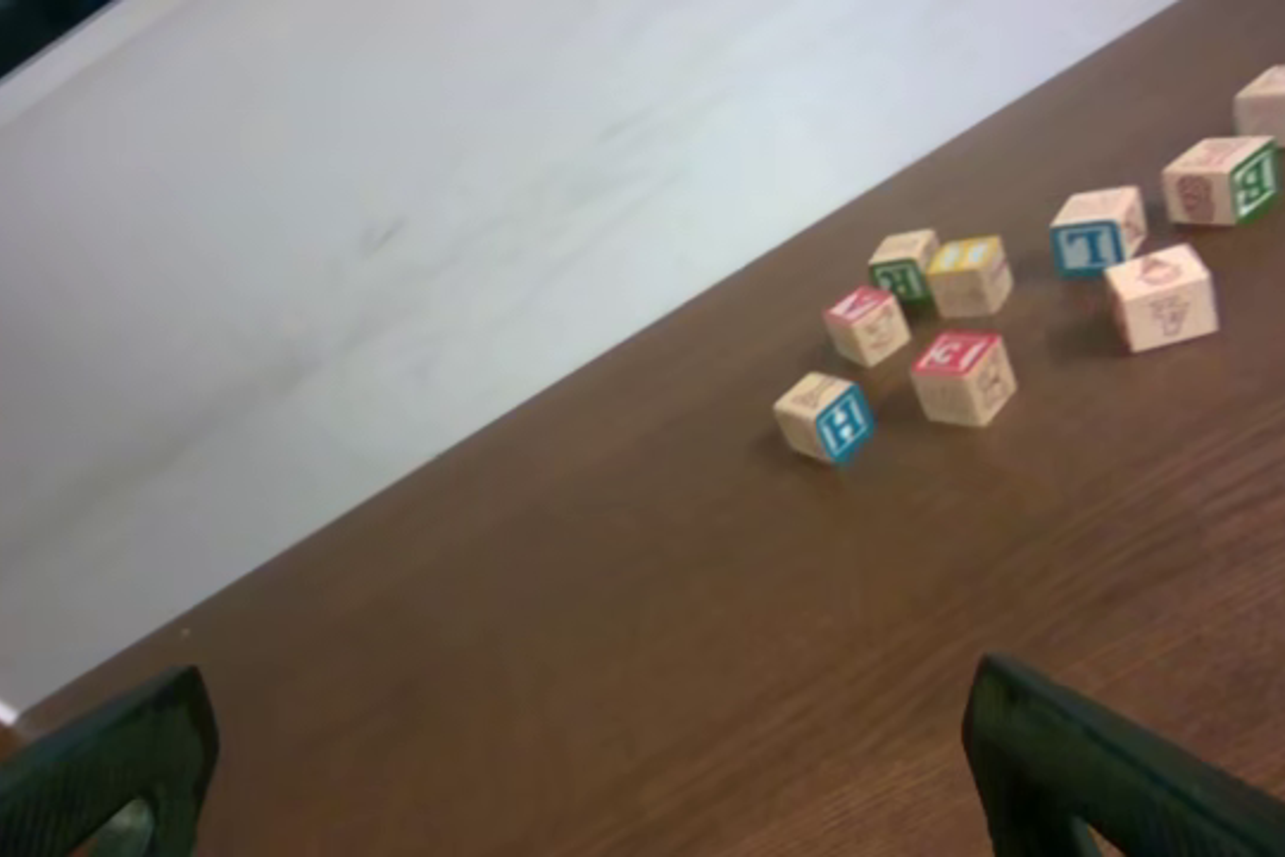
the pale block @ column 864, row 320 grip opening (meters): 0.039
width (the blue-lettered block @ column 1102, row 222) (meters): 0.043
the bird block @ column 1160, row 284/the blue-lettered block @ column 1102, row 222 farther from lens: blue-lettered block
